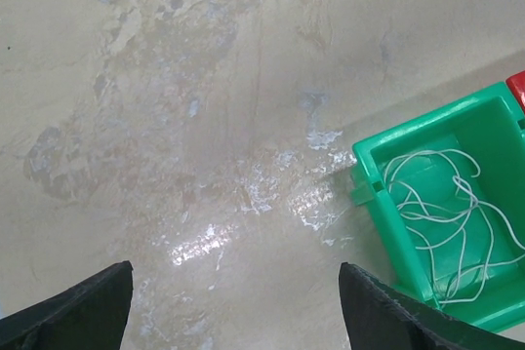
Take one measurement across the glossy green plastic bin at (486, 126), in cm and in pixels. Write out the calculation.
Real size ≈ 17.6 cm
Edges: (423, 116), (512, 325)
Size in the image = √((512 − 423)² + (325 − 116)²) = 227 px
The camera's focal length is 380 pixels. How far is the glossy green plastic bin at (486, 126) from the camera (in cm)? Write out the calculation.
Distance = focal length × real size / size in the image = 380 × 17.6 / 227 = 29.5 cm
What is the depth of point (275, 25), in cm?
36.4
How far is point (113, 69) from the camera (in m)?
0.371
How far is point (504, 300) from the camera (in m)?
0.297
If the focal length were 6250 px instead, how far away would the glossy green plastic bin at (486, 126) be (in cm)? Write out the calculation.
Distance = focal length × real size / size in the image = 6250 × 17.6 / 227 = 484.6 cm
